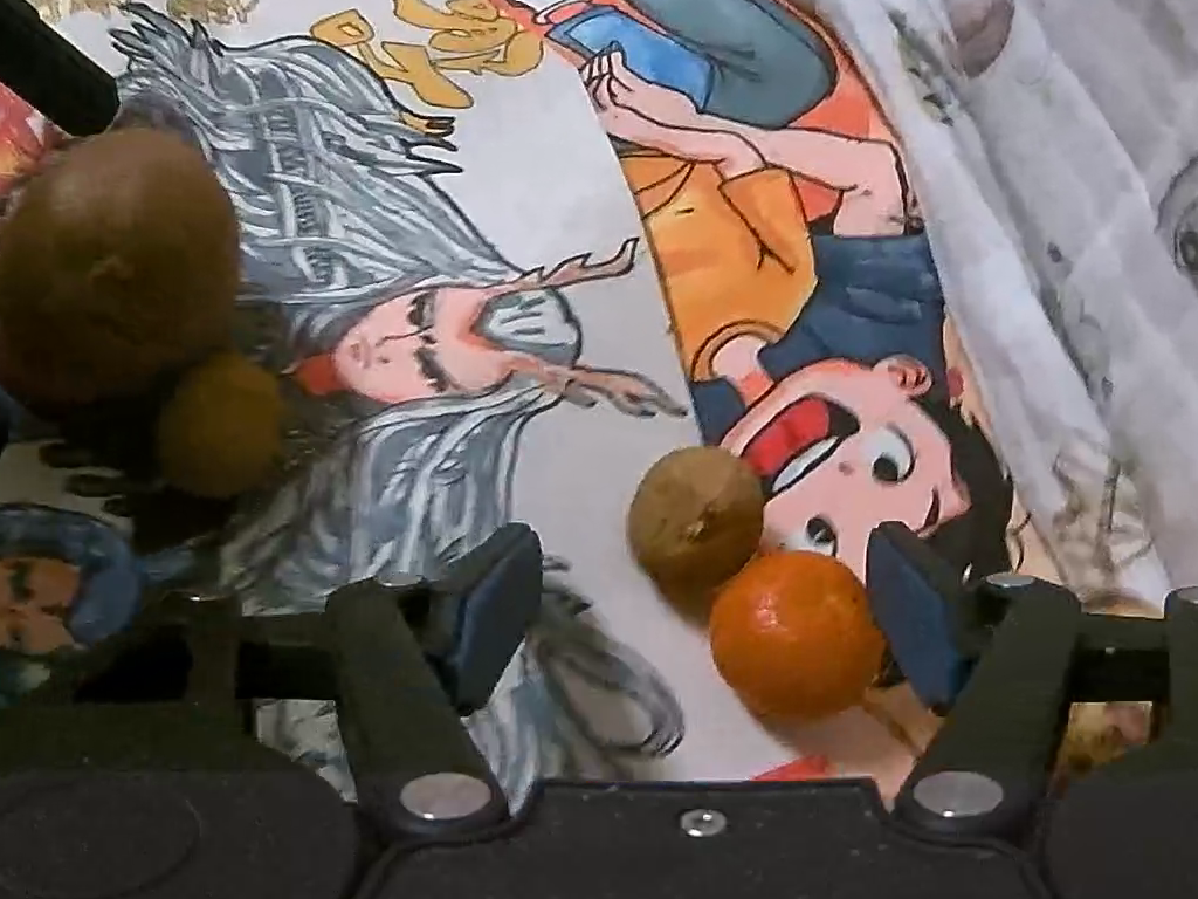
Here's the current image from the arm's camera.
- As the camera sees it, how much left or right, up or down, and forward or back does the small kiwi seen at column 695, row 521 need to travel to get to the orange seen at column 794, row 632? Measure in inches.
- 0.7 inches right, then 0.8 inches down, then 0.4 inches back
- is the small kiwi more than 2.5 inches across
A: No
B: Yes
- A
